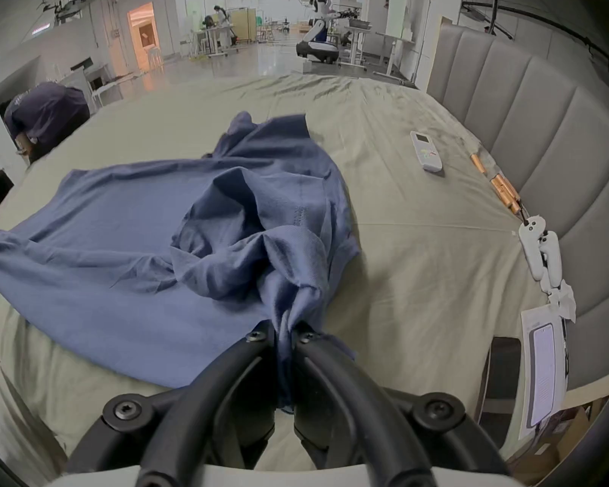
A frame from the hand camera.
Find the distance between pixel (343, 276) and the camera. Round it.
Answer: It's about 9 inches away.
From where this photo was taken, how far away is pixel (197, 75)? Round it.
Answer: I'd estimate 100 inches.
Pixel (313, 63) or pixel (430, 302), farther from camera?
Answer: Pixel (313, 63) is deeper.
Based on this photo, what's the distance between pixel (313, 63) and pixel (387, 335)? Round it.
Answer: The distance is about 154 inches.
How far away does pixel (398, 70) sit from the point where this was shot? Round it.
Answer: It's roughly 110 inches from the lens.
Judging from the image, how far is pixel (343, 276) from pixel (197, 75)? Round it.
Answer: I get 162 inches.
Measure how far pixel (430, 302) and pixel (123, 268) are from each other. Round it.
Answer: Somewhere around 15 inches.
